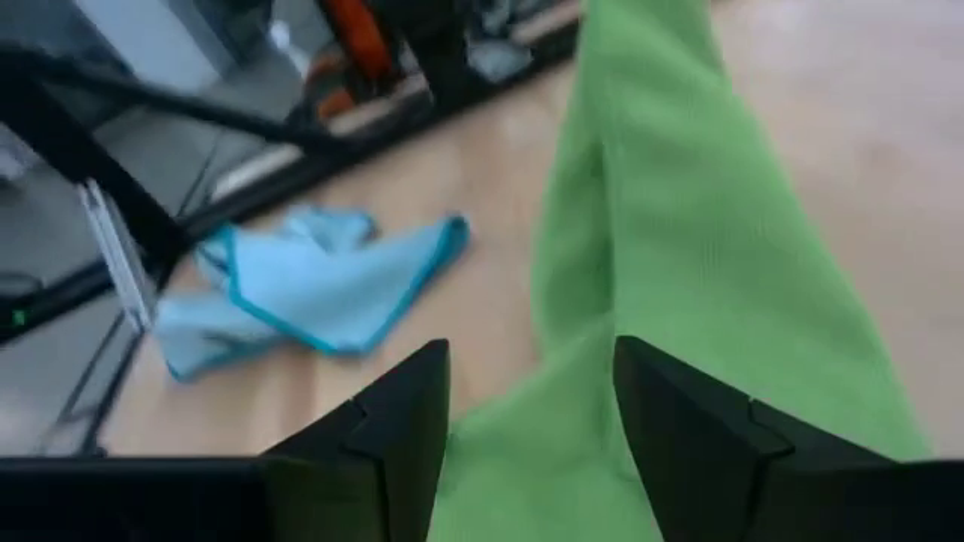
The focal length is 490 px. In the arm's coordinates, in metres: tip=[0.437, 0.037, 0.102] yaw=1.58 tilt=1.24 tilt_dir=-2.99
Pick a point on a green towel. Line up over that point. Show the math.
Green towel: at (661, 258)
Spot straight below the gripper: below the picture
Error right in the picture ≈ 0.043 m
Error up in the picture ≈ 0.097 m
Picture right, in the arm's axes = (cos(yaw), sin(yaw)) = (cos(1.58), sin(1.58)) = (-0.009, 1.000)
Picture up, in the arm's axes = (-sin(yaw), cos(yaw)) = (-1.000, -0.009)
Move = error right · picture right + error up · picture up = 0.043 · (-0.009, 1.000) + 0.097 · (-1.000, -0.009) = (-0.097, 0.042) m
Target = tip + move = (0.437, 0.037) + (-0.097, 0.042) = (0.340, 0.079) m
Length of the move = √((-0.097)² + 0.042²) = 0.106 m
Lined up already (within 0.02 m)? 0.106 ≥ 0.02, so no
